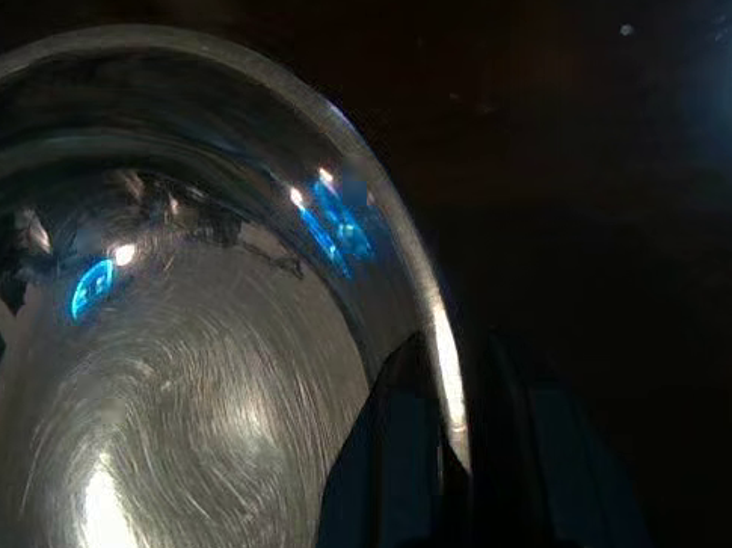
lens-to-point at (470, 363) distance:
8 cm
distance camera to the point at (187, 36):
12 cm
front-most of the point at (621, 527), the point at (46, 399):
the point at (621, 527)
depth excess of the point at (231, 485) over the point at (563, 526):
6 cm
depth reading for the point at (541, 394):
8 cm
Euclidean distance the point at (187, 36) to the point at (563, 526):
10 cm
